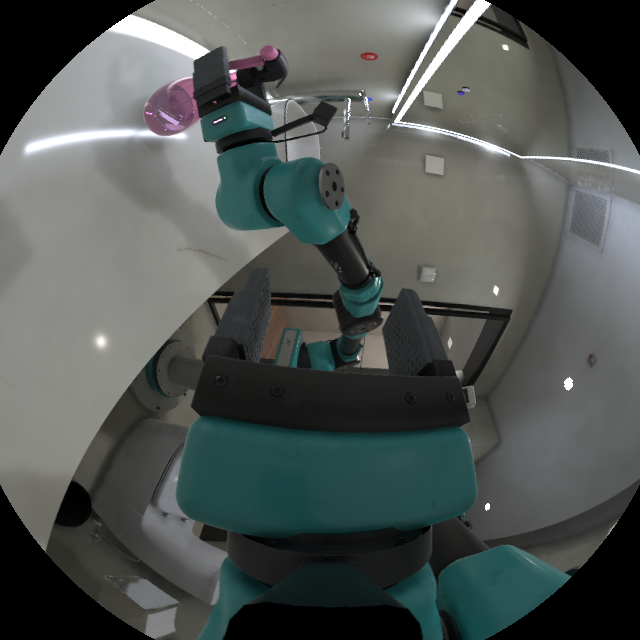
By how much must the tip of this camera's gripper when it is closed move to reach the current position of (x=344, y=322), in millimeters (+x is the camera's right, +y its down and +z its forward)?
(48, 17, 365)

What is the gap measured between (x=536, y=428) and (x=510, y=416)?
1.162ft

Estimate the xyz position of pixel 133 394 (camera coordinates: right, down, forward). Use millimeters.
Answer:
(-948, 379, 768)

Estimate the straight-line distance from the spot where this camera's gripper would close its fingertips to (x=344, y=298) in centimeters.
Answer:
30.7

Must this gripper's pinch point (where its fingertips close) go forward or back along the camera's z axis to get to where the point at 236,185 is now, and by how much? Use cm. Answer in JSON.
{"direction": "forward", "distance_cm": 6.0}

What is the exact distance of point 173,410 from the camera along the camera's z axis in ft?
3.504

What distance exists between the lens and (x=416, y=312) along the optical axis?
0.106 metres

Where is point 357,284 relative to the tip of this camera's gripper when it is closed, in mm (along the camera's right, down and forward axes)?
(56, -49, 233)

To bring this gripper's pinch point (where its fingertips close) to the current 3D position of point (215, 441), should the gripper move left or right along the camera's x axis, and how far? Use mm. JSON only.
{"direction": "left", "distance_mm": 35}

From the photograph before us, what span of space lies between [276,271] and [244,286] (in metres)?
1.226

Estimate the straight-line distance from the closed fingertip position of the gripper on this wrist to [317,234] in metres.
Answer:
0.121

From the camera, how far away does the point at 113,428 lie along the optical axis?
0.605m

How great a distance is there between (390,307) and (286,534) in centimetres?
128.2

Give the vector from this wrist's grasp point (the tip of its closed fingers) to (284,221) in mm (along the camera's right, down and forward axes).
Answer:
(-45, -91, 78)

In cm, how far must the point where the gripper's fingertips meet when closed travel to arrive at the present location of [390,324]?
3.9

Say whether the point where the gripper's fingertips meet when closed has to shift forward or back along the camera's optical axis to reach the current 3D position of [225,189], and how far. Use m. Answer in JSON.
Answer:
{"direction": "forward", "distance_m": 0.069}

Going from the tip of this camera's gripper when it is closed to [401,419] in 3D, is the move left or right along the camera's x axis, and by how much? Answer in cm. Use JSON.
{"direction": "right", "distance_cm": 1.8}

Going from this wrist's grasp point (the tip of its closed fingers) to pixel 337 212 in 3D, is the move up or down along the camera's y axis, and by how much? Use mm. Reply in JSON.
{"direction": "up", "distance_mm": 99}

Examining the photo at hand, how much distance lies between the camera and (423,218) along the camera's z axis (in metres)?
0.952

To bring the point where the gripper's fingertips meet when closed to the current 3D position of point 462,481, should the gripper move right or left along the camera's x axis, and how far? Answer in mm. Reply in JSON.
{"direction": "right", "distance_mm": 37}
